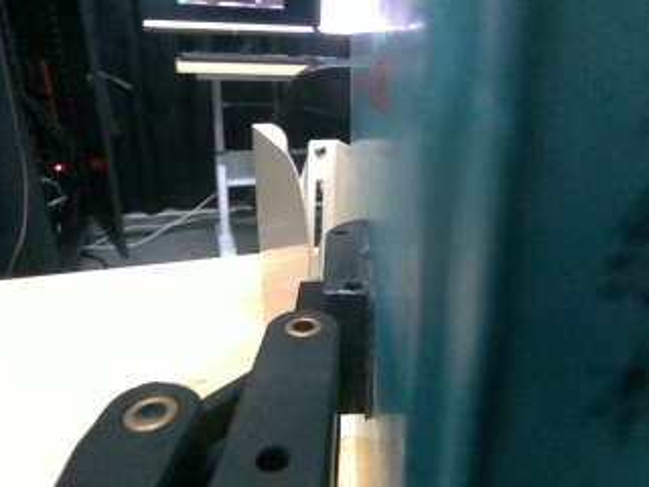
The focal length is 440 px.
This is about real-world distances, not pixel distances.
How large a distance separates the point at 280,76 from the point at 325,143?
1152mm

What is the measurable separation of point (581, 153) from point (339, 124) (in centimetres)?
131.9

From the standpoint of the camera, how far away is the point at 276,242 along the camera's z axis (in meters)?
0.29

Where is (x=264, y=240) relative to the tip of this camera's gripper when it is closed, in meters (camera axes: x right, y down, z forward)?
(-0.058, -0.010, 0.214)

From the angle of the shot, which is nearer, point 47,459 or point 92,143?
point 47,459

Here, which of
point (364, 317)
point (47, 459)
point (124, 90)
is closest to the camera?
point (364, 317)

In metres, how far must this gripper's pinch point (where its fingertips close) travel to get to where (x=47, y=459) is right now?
0.26

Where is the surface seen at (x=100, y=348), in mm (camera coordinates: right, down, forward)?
(-177, 83, 355)

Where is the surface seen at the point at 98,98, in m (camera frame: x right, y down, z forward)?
(-0.661, -0.426, 1.317)

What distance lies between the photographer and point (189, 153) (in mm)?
1949

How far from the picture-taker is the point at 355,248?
4.39 inches

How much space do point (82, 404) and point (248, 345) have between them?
120 mm

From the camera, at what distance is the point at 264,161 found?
0.947 ft

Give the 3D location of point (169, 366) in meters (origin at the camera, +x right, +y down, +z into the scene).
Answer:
(-0.117, 0.093, 0.337)

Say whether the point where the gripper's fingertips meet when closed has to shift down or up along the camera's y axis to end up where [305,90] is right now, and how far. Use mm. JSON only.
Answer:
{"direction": "up", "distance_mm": 423}

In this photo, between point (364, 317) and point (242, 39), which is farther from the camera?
point (242, 39)

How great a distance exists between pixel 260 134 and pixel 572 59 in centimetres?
27.2

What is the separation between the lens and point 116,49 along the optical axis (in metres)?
1.70

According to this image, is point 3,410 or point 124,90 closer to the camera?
point 3,410

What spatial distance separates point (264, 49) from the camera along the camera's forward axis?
1679 mm

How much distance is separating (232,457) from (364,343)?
0.04m

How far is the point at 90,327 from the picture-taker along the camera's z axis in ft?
1.24

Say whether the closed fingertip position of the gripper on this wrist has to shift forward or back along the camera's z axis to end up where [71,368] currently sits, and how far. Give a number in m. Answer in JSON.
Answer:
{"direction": "forward", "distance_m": 0.220}

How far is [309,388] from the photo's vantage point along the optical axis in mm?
66

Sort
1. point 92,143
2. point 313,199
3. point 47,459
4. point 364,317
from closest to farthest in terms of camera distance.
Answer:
point 364,317 < point 47,459 < point 313,199 < point 92,143

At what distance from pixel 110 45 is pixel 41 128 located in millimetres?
400

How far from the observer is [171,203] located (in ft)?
6.61
